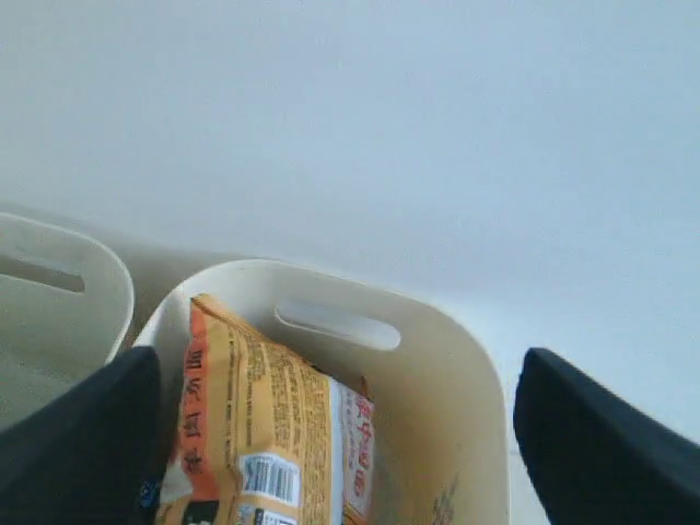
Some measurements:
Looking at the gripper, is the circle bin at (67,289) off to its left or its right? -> Going by the photo, left.
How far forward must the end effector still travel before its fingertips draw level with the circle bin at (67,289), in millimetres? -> Something like 192 millimetres.
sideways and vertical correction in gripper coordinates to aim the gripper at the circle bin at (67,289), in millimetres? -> The gripper should go 164 millimetres left and 69 millimetres down.
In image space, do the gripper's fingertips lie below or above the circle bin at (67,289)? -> In the image, the gripper's fingertips are below the circle bin at (67,289).
